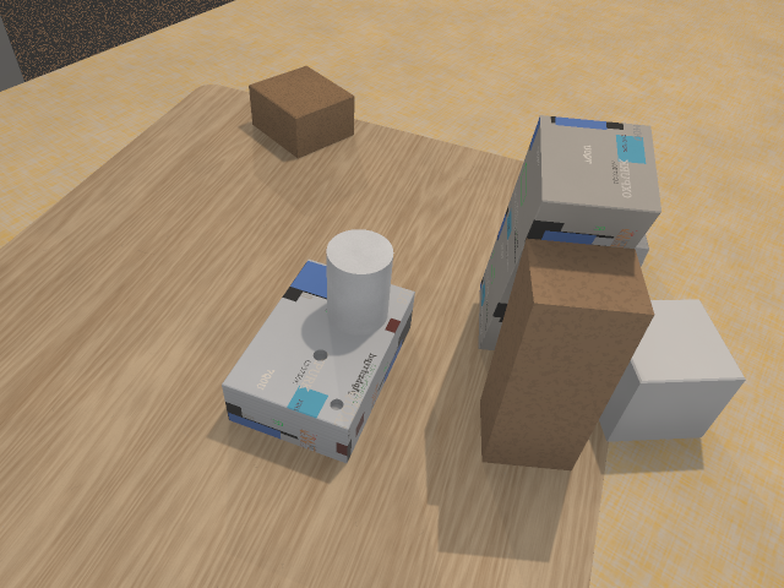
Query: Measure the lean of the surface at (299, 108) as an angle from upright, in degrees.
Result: 89
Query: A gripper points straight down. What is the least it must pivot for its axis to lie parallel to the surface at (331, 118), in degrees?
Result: 0
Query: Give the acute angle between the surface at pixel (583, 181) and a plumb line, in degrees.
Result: 73
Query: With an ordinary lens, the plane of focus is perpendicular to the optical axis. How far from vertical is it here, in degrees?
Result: 46
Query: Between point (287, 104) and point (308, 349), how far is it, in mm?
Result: 245
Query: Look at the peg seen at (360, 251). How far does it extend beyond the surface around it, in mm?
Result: 46
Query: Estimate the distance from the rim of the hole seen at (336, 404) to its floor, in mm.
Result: 5
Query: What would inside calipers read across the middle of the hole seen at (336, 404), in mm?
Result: 7
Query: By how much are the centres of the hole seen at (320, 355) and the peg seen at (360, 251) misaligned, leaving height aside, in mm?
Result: 37
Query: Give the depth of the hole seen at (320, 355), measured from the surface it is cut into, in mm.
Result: 7
